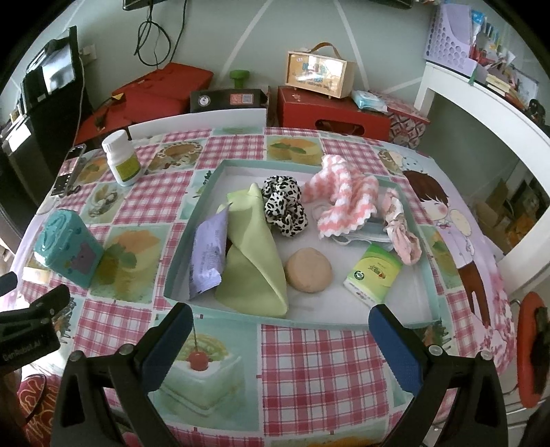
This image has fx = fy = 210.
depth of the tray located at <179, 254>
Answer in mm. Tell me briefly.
The estimated depth of the tray located at <179, 254> from the camera is 213mm.
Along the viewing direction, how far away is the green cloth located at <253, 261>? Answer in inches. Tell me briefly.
The camera sees the green cloth located at <253, 261> at a depth of 7.9in.
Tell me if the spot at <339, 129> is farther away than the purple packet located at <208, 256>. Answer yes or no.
Yes
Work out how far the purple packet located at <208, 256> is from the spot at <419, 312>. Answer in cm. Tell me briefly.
Between the purple packet located at <208, 256> and the spot at <419, 312>, the distance is 24.8cm.
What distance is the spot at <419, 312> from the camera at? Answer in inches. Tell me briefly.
From where the picture was taken, the spot at <419, 312> is about 8.0in away.
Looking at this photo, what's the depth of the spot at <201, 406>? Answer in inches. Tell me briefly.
In camera coordinates, the spot at <201, 406> has a depth of 5.6in.
